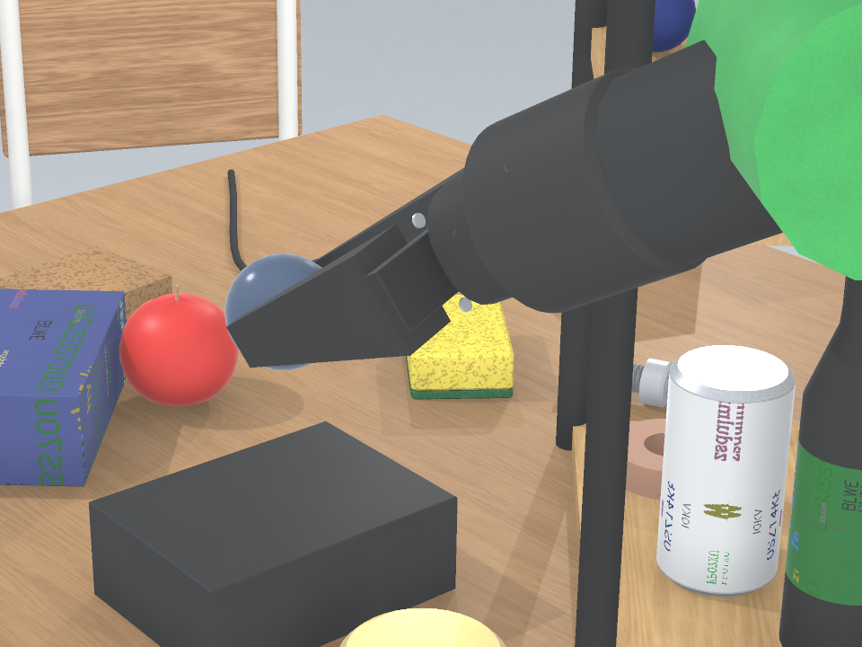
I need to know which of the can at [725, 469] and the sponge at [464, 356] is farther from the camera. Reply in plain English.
The sponge sits farther back.
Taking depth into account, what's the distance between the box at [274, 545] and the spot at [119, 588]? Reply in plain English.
They're about 0.097 m apart.
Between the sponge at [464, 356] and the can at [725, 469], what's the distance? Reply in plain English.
Approximately 0.317 m.
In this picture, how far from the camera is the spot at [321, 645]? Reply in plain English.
It's 1.023 m away.
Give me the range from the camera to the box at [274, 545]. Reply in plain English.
It's about 1.003 m away.
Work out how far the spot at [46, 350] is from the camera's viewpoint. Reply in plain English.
I'd estimate 1.216 m.
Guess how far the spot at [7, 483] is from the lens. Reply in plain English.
I'd estimate 1.181 m.
